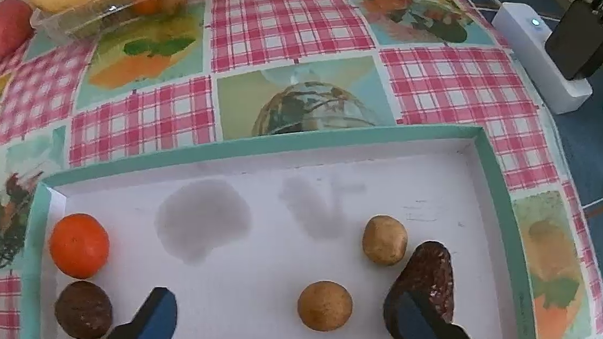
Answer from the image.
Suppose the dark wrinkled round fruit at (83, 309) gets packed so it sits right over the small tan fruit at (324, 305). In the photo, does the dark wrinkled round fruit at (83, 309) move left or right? right
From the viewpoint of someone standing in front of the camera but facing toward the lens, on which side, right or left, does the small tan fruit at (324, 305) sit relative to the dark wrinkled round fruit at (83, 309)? left
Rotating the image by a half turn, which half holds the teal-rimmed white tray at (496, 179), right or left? left
